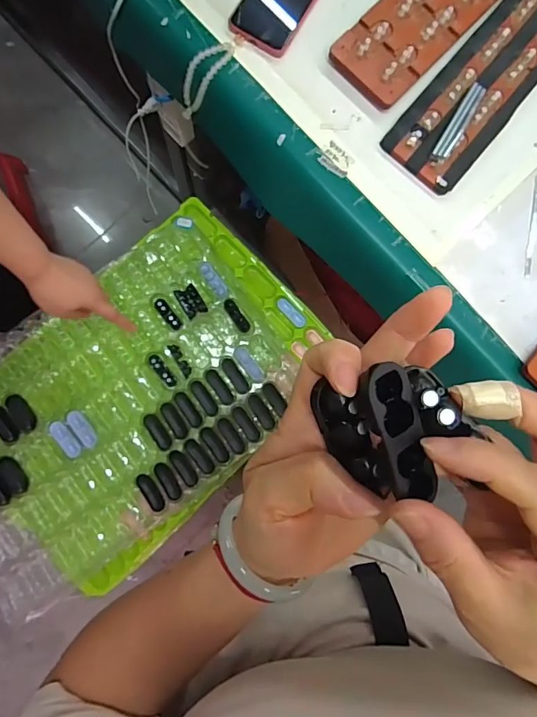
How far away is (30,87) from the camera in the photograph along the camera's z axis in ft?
4.892

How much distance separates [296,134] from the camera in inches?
20.61

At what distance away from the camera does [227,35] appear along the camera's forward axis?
1.706 ft

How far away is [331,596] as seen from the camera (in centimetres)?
35.1

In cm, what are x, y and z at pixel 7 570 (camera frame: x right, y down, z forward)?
(-40.2, 32.6, 71.8)

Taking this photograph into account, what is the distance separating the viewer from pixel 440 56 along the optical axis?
526 millimetres

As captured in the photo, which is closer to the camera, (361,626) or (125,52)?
(361,626)

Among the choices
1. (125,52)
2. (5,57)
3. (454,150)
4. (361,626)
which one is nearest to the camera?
(361,626)

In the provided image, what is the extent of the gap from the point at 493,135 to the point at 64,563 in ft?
2.830

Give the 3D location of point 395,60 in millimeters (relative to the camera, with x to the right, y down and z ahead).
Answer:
(151, -355, 512)

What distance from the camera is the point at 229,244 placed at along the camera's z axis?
0.809 m

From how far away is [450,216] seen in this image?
0.523m

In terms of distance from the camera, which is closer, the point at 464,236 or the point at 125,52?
the point at 464,236

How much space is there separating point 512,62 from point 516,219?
0.199 metres

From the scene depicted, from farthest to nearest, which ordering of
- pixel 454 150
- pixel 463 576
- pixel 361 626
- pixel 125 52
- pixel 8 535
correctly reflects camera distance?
pixel 8 535 > pixel 125 52 > pixel 454 150 > pixel 361 626 > pixel 463 576

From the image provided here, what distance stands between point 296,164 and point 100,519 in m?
0.616

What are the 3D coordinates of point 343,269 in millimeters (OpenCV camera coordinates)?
(100, -119, 586)

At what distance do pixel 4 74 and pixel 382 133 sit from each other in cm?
148.3

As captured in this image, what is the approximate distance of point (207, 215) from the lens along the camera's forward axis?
804mm

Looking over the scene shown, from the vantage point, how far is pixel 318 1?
52.9 cm

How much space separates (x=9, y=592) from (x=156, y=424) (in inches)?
12.84

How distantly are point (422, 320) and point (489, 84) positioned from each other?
52.6cm

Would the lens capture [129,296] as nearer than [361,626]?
No
